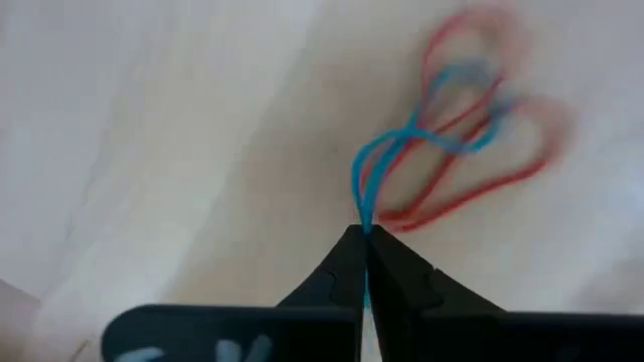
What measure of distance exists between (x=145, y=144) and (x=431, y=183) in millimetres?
106

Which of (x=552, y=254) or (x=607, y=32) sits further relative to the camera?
(x=552, y=254)

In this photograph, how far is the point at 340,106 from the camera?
0.111 meters

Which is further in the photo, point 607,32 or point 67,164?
point 67,164

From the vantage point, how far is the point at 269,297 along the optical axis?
136mm

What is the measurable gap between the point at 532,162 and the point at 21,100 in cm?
18.4

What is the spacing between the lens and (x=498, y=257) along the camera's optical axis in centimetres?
12.4

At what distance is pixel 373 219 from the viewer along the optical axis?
12.2 centimetres

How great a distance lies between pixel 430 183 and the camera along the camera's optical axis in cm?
11.7

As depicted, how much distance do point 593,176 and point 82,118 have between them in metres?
0.185

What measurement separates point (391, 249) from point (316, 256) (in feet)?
0.164

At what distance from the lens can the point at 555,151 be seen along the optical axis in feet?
0.366

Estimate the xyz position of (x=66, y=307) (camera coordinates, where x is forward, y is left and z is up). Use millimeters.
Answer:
(144, 115, -55)

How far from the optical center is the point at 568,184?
0.376 feet

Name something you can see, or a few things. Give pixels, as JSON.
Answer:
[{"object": "blue rubber band", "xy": [404, 141]}]

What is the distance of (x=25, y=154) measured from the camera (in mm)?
124

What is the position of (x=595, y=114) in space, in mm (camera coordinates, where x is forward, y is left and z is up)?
(107, -90, 24)
